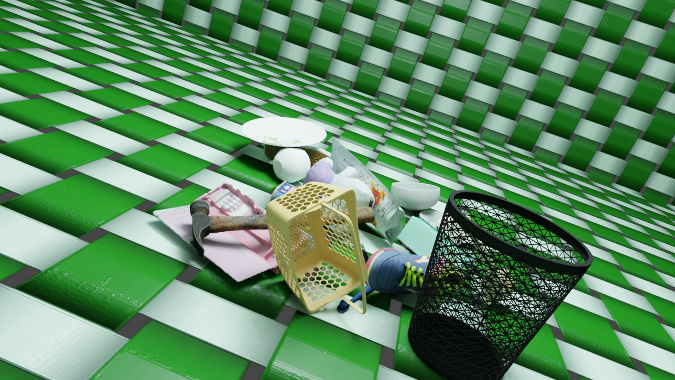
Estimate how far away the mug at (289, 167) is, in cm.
124.6
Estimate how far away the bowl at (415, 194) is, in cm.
134.3
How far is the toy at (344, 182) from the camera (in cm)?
109.0
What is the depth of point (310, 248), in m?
0.690
